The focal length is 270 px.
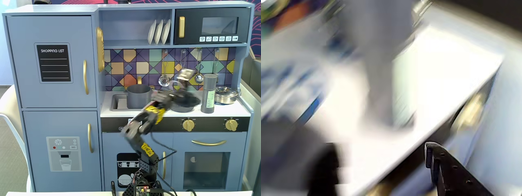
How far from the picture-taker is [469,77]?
0.242m

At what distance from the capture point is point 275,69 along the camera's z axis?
247mm

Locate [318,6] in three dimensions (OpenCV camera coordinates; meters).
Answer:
(-0.101, -0.111, 0.321)

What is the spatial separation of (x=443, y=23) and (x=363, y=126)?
0.152 meters

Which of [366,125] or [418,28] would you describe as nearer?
[366,125]

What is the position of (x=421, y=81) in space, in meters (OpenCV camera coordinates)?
(0.018, -0.014, 0.238)

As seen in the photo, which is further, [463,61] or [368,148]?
[463,61]

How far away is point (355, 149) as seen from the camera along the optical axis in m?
0.187

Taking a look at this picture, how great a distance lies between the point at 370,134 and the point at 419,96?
0.182 ft

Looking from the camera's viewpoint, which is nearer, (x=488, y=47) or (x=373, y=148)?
(x=373, y=148)

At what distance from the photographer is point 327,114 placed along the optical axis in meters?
0.209

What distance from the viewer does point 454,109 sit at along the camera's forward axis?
0.720 ft

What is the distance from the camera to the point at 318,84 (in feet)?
0.760

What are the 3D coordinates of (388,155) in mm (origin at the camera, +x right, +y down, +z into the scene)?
(-8, 41, 185)

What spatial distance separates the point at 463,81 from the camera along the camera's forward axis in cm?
23.8

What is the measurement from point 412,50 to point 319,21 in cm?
11.8

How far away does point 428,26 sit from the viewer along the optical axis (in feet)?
0.977

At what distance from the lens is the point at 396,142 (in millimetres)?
192

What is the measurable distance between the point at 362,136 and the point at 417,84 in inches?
2.80

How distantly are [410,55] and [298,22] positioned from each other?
0.141 meters
